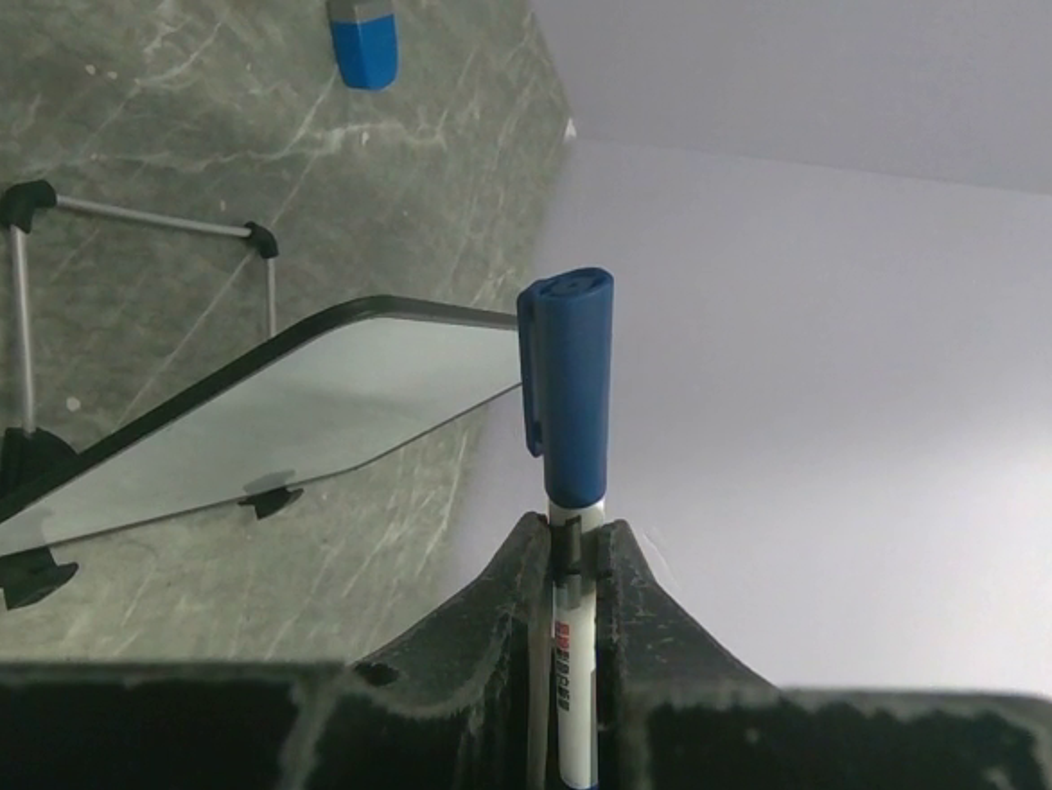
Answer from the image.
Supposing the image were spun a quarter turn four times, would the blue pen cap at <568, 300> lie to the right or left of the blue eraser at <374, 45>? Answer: right
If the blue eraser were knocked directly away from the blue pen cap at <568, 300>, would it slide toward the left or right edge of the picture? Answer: left
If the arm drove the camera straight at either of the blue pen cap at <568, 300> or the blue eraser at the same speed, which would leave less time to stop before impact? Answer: the blue pen cap
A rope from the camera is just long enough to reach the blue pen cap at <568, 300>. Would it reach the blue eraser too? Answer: no
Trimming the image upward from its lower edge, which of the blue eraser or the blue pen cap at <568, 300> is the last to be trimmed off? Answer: the blue eraser
